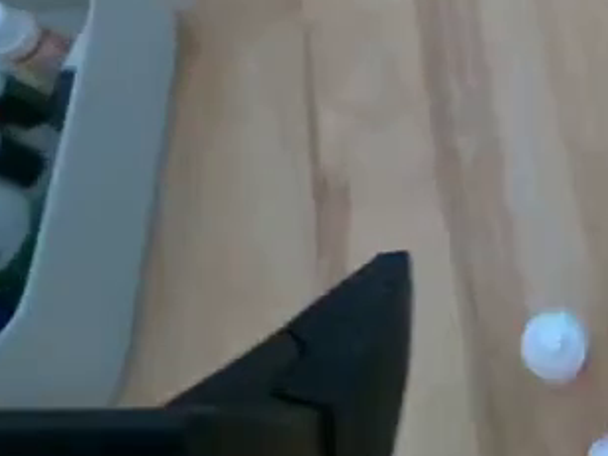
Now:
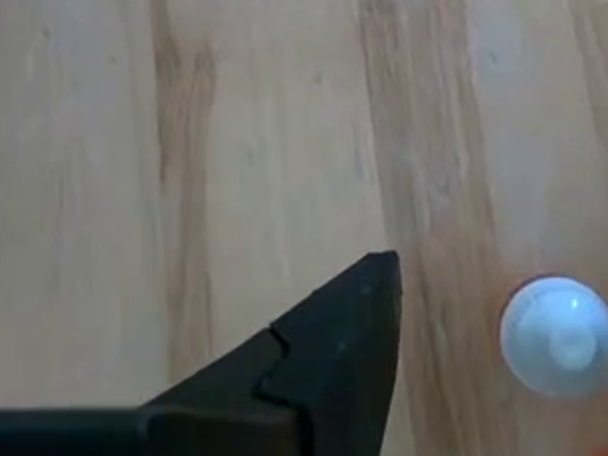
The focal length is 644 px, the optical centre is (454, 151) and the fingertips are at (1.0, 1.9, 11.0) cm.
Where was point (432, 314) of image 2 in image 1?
[486, 352]
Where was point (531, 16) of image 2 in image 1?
[543, 161]
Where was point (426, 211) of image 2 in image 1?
[481, 284]
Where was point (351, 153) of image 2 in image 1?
[434, 250]
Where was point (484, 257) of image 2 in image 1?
[520, 314]
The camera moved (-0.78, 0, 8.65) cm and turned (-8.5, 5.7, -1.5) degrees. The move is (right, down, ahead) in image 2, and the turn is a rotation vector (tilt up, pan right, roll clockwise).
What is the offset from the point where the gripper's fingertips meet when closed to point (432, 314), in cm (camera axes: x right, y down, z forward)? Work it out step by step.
In image 1: (486, 352)
Lens distortion: small
Corrected for the turn = (486, 352) rotated by (8.5, -5.7, 1.5) degrees = (418, 251)
Parallax in y = 251 - 314 = -63 px
Pixels from centre = 251 - 151 = 100 px
Depth = (focal length * move down - pixels from centre * move ahead) / parallax = (644 * 0 - 100 * 8.65) / (-63) = (0 - 865) / (-63) = -865 / (-63) = 13.7 cm
Right of the camera = (x - centre x) * depth / focal length = (432 - 454) * 13.7 / 644 = -0.5 cm
Down from the camera = (y - centre y) * depth / focal length = (314 - 151) * 13.7 / 644 = 3.5 cm
From the fingertips = (right, down, depth) - fingertips = (-0.5, 3.5, 13.7) - (1.0, 1.9, 11.0) = (-1.5, 1.6, 2.7) cm
Between the fingers? no
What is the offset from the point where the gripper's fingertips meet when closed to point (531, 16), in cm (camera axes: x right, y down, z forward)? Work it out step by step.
In image 1: (543, 161)
Lens distortion: small
Corrected for the turn = (543, 161) rotated by (8.5, -5.7, 1.5) degrees = (480, 67)
Parallax in x = 480 - 531 = -51 px
Pixels from centre = 480 - 454 = 26 px
Depth = (focal length * move right - pixels from centre * move ahead) / parallax = (644 * (-0.78) - 26 * 8.65) / (-51) = (-502.32 - 224.9) / (-51) = -727.22 / (-51) = 14.3 cm
Right of the camera = (x - centre x) * depth / focal length = (531 - 454) * 14.3 / 644 = 1.7 cm
Down from the camera = (y - centre y) * depth / focal length = (16 - 151) * 14.3 / 644 = -3.0 cm
From the fingertips = (right, down, depth) - fingertips = (1.7, -3.0, 14.3) - (1.0, 1.9, 11.0) = (0.7, -4.9, 3.3) cm
Between the fingers? no
